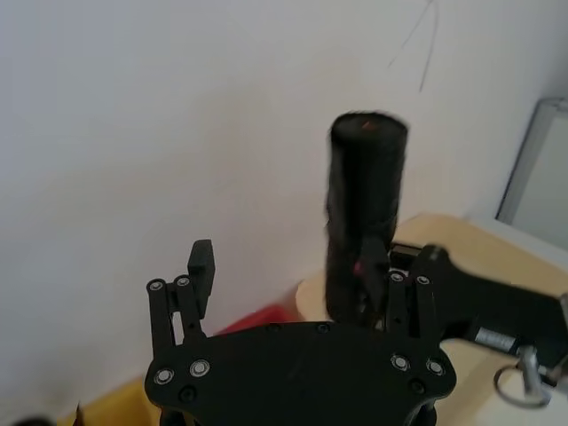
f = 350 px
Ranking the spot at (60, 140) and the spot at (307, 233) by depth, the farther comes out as the spot at (307, 233).
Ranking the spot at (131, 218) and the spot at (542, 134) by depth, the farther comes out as the spot at (542, 134).
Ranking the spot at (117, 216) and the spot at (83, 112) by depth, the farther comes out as the spot at (117, 216).
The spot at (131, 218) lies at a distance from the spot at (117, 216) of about 1.4 centimetres.
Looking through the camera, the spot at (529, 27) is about 61.5 centimetres away.
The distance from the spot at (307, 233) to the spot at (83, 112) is 32.6 centimetres.
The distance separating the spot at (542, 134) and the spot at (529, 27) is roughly 28.2 centimetres.
